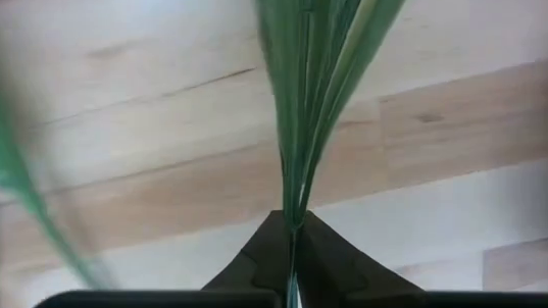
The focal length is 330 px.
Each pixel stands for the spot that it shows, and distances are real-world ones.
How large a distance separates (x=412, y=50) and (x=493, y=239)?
10.2cm

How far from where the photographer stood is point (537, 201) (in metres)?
0.159

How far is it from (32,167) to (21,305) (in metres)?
0.085

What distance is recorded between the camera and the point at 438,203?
158mm

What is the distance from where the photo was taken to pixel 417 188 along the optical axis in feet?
0.508

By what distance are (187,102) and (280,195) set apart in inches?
2.32

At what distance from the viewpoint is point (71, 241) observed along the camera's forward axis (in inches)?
6.23

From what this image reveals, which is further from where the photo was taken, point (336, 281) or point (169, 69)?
point (169, 69)

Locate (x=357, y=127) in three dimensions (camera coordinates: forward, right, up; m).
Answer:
(0.145, 0.036, 0.011)

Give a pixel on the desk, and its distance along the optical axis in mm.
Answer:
(135, 134), 143 mm

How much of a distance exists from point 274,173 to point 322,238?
70 millimetres

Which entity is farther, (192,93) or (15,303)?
(15,303)

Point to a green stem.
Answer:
[311, 72]

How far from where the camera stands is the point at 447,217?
160 millimetres

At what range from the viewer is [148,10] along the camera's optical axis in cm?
12.8

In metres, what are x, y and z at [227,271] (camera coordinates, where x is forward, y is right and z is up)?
(0.064, -0.009, -0.023)

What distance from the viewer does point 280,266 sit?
0.067m

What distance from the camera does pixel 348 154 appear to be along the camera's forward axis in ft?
0.487

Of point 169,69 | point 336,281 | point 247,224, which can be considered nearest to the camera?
point 336,281
